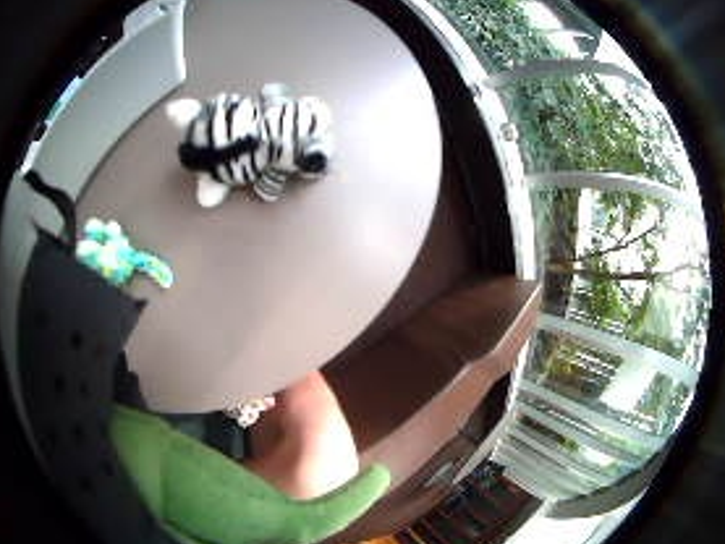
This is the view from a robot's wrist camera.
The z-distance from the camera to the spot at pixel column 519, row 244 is 90 centimeters.
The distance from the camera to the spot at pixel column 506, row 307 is 79 centimeters.
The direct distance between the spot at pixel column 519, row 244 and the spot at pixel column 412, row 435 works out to 105 centimeters.
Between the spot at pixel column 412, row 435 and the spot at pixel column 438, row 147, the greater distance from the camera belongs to the spot at pixel column 412, row 435.
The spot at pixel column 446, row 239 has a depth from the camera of 106 centimeters.
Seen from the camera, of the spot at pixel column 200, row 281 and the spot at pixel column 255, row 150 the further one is the spot at pixel column 200, row 281.
